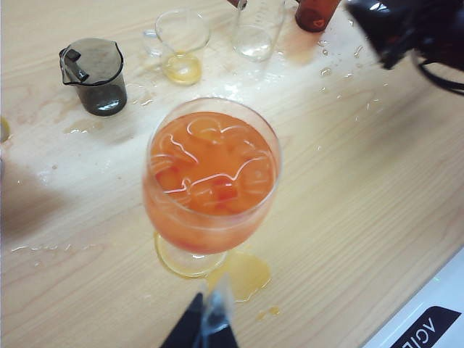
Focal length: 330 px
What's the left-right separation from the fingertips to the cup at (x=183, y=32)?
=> Measured left/right from the fingertips, the cup at (x=183, y=32) sits 0.068 meters left.
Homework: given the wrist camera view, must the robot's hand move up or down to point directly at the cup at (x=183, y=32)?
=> In the wrist camera image, pointing straight at the cup at (x=183, y=32) requires the gripper to move up.
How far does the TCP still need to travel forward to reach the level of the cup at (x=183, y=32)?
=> Looking down the gripper's axis, the fingertips are behind the cup at (x=183, y=32) by 0.412 meters.
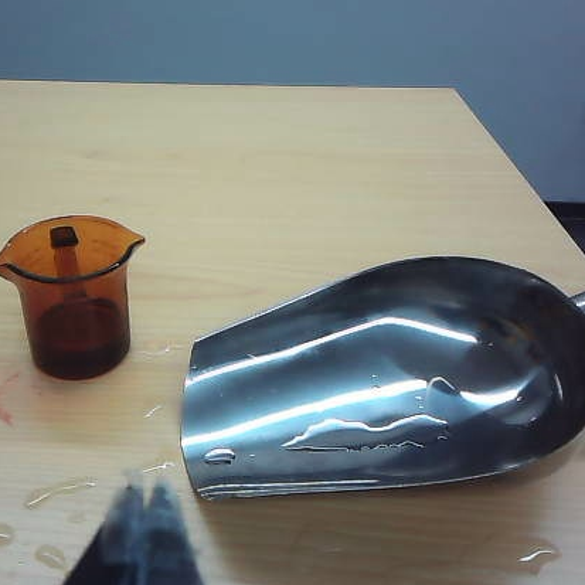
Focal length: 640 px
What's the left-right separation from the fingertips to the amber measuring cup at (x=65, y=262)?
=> Measured left/right from the fingertips, the amber measuring cup at (x=65, y=262) sits 0.067 meters left.
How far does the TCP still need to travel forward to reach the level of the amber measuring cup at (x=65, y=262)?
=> Looking down the gripper's axis, the fingertips are behind the amber measuring cup at (x=65, y=262) by 0.208 meters.
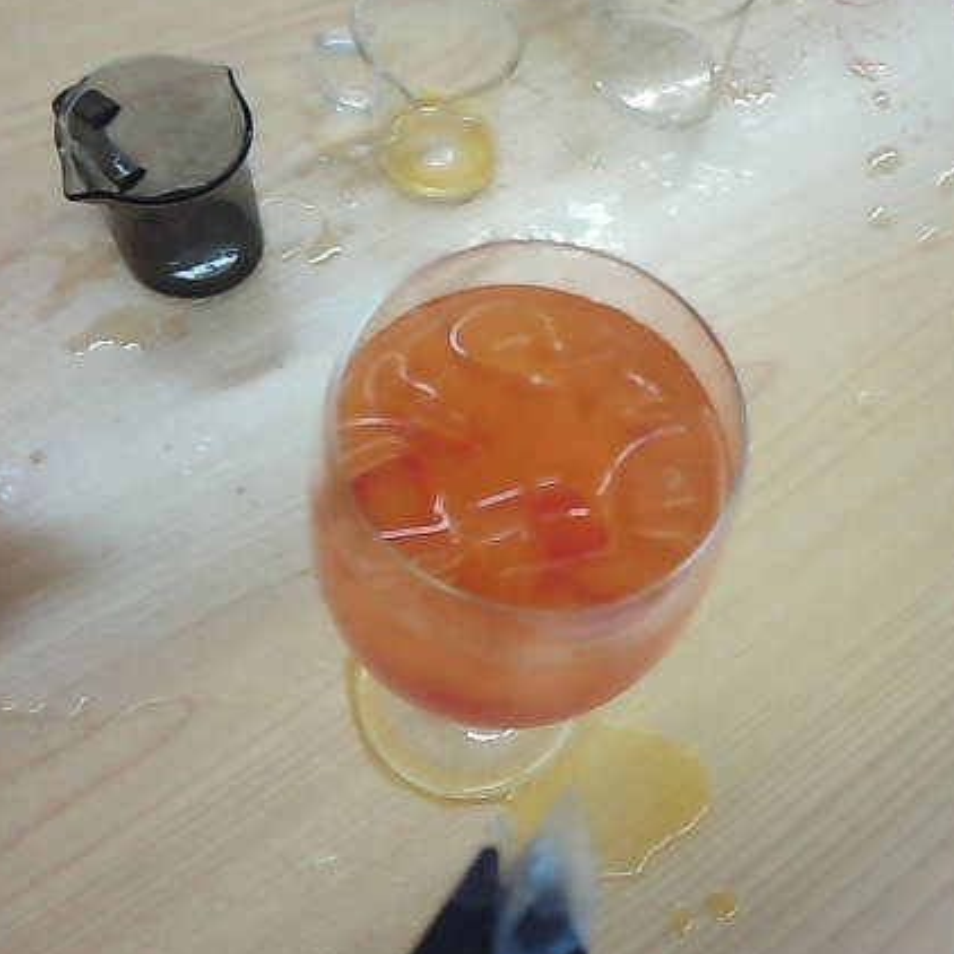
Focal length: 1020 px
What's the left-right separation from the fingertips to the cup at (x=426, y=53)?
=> Measured left/right from the fingertips, the cup at (x=426, y=53) sits 0.072 meters left.
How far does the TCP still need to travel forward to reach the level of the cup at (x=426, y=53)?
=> Looking down the gripper's axis, the fingertips are behind the cup at (x=426, y=53) by 0.405 meters.
